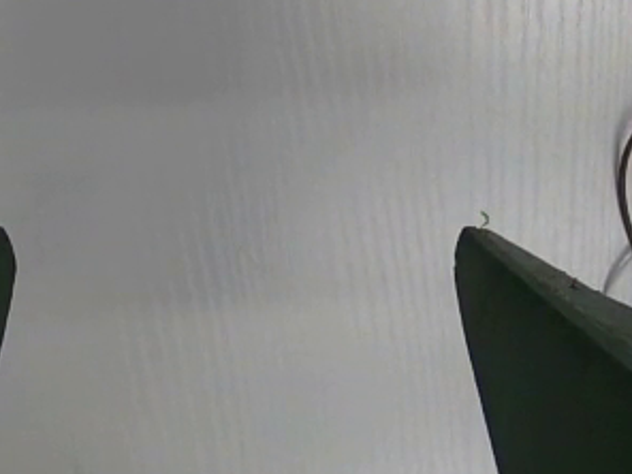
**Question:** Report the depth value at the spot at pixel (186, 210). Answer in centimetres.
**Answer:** Roughly 24.9 cm.

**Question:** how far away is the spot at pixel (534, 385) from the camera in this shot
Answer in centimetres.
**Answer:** Close to 11.6 cm.

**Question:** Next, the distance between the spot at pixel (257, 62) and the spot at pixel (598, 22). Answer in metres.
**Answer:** Around 0.094 m, point to point.

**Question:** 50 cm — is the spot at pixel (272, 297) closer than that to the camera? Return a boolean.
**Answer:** True

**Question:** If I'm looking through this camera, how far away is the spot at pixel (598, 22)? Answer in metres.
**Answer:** 0.229 m, roughly.

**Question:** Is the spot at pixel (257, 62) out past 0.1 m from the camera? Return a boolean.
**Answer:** True

